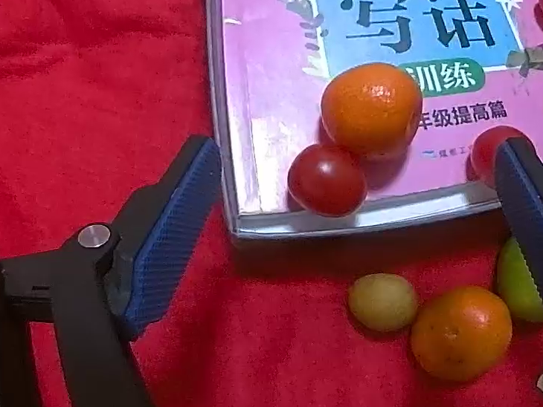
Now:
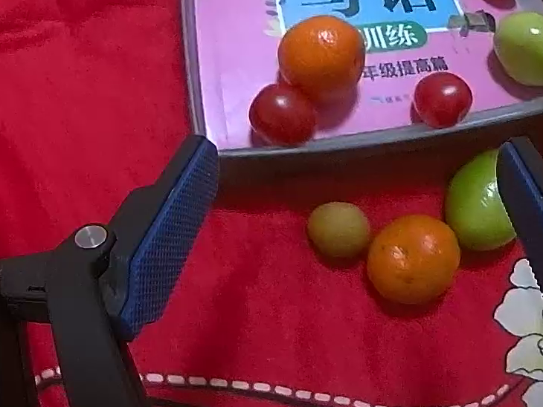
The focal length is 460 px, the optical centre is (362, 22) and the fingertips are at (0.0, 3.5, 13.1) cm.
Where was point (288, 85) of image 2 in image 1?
[333, 145]
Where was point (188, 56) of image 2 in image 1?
[215, 95]
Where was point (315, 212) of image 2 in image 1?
[357, 283]
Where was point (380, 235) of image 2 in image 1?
[427, 309]
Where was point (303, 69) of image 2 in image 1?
[351, 128]
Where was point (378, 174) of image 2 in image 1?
[430, 242]
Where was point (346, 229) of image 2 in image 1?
[390, 302]
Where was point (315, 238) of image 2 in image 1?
[355, 310]
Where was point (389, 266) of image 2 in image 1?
[437, 347]
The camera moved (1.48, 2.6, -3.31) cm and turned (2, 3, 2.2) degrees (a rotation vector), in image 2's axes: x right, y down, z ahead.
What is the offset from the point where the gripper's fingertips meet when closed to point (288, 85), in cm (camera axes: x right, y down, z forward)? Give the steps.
Match in image 1: (333, 145)
Lens distortion: small
Without the rotation = (333, 145) rotated by (-2, -3, -2.2) degrees = (313, 164)
Shift in y = 164 - 85 = 79 px
Pixels from centre = 164 - 22 = 142 px
Depth = (focal length × move down - pixels from centre × move ahead) / shift = (460 × 2.6 - 142 × (-3.31)) / 79 = (1196 - (-470.02)) / 79 = 1666.02 / 79 = 21.1 cm
Right of the camera = (x - centre x) × depth / focal length = (288 - 362) × 21.1 / 460 = -3.4 cm
Down from the camera = (y - centre y) × depth / focal length = (85 - 22) × 21.1 / 460 = 2.9 cm
Offset = (right, down, depth) - fingertips = (-3.4, 2.9, 21.1) - (0.0, 3.5, 13.1) = (-3.4, -0.6, 8.0) cm
Between the fingers? no
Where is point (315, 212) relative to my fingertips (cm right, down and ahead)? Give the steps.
Match in image 1: (357, 283)
Lens distortion: too large to triangulate
Depth by eye ≈ 18.9 cm
Right of the camera ≈ -2.0 cm
Down from the camera ≈ 8.3 cm
Offset = (right, down, depth) - fingertips = (-2.0, 8.3, 18.9) - (0.0, 3.5, 13.1) = (-2.0, 4.8, 5.8) cm
Between the fingers? no
